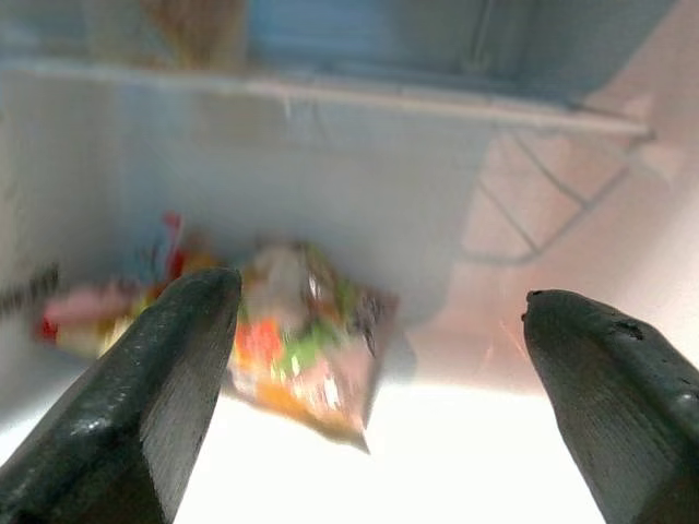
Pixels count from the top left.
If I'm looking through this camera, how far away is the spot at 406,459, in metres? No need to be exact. Somewhere near 0.23 metres.
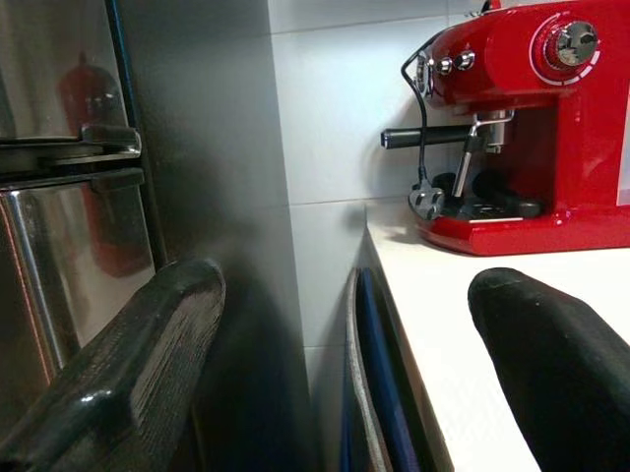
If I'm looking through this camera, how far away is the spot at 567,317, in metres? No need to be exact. Somewhere near 0.07 metres.
